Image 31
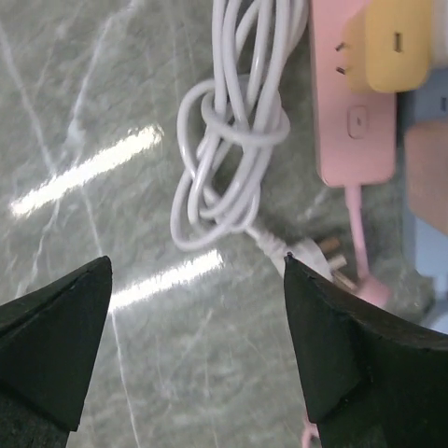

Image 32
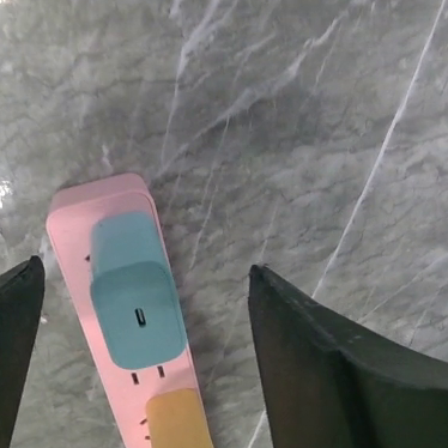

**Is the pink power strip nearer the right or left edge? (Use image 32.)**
left

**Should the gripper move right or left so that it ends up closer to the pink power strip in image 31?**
right

